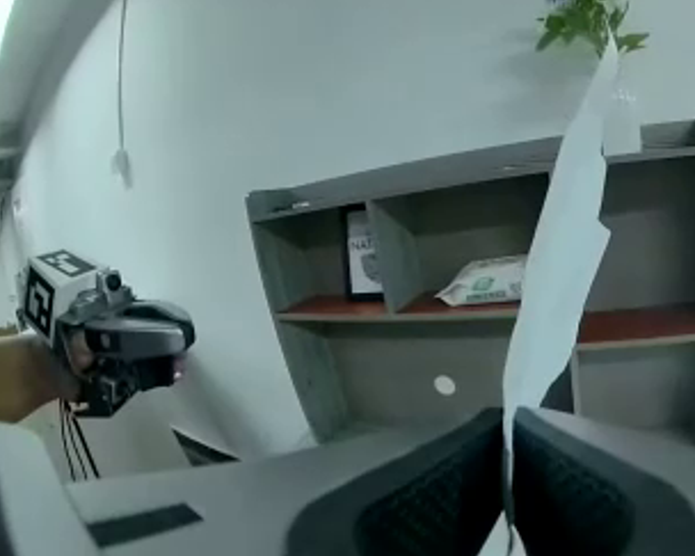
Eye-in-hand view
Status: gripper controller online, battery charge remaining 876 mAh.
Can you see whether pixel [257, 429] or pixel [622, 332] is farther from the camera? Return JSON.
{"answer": "pixel [257, 429]"}

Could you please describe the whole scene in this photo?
The view looks past a pair of dark gripper jaws toward a grey shelving unit with reddish-brown shelf boards against a pale wall. A thin white sheet is held upright between the jaws, and a framed print and a white package sit in the compartments behind it. On the left, a hand holds another device with black-and-white square markers on it, and some green leaves are visible at the top right.

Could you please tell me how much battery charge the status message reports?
The status message reports 876 mAh of battery charge remaining.

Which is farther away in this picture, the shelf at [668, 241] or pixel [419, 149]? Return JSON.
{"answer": "pixel [419, 149]"}

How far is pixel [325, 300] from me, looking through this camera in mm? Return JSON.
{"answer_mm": 837}

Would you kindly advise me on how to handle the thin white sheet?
Please hold it gently but securely and move it slowly, so that it doesn't crease or tear.

